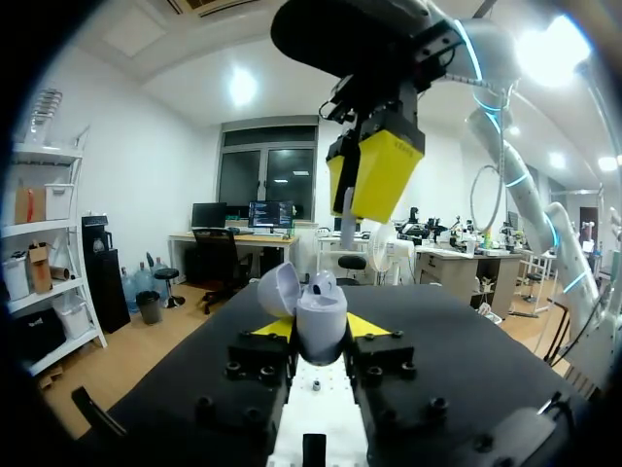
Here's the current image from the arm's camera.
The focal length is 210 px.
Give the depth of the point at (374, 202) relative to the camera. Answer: 8.9 cm
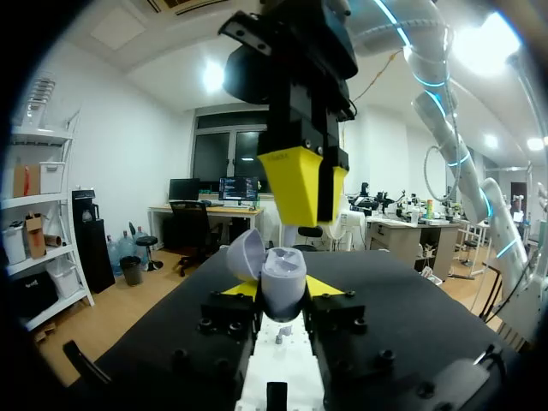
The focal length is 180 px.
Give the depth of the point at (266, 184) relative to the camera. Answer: 296.5 cm
